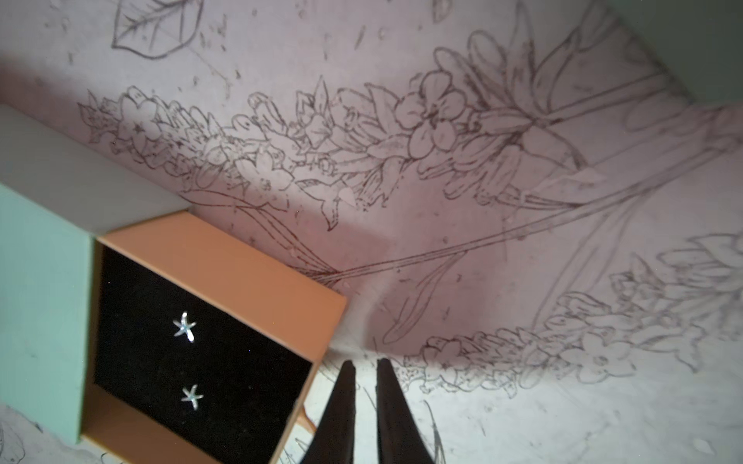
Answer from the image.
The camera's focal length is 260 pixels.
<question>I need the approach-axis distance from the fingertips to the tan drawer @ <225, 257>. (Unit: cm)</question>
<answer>approximately 1.2 centimetres</answer>
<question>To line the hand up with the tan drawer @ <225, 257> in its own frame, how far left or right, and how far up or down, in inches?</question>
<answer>left by 1.9 inches; up by 1.5 inches</answer>
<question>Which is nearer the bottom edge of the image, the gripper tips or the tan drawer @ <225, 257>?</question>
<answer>the gripper tips</answer>
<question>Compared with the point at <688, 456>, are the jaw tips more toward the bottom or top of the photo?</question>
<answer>top</answer>
